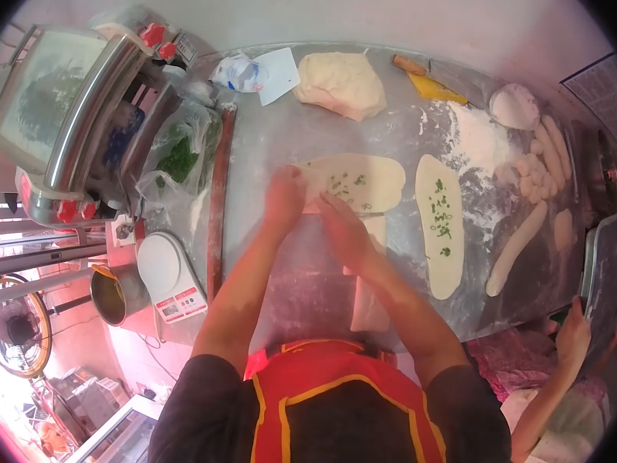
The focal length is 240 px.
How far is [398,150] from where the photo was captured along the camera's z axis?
1.561 feet

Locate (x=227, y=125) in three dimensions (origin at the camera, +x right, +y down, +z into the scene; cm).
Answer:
(-17.7, -23.3, 45.9)

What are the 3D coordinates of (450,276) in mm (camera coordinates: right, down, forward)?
(336, 105, 479)

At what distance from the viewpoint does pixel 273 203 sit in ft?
1.242

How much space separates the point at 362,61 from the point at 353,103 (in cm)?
12.4

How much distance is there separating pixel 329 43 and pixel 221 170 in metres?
0.428

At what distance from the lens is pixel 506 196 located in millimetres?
469

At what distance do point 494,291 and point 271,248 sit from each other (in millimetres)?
555

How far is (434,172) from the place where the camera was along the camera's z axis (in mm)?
469

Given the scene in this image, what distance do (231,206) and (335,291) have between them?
0.290 meters

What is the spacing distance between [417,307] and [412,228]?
0.202m

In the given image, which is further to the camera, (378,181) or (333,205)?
(378,181)

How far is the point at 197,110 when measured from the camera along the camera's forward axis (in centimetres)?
34.8

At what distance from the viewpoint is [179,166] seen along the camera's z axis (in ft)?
1.546

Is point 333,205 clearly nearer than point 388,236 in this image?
Yes

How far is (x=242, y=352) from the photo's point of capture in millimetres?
306

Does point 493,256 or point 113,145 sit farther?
point 493,256

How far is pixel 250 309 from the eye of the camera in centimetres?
32.4

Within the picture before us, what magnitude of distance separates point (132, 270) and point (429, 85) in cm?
87.3

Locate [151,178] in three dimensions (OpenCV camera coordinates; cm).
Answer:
(-28.8, -9.9, 35.9)

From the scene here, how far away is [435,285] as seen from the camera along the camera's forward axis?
18.96 inches
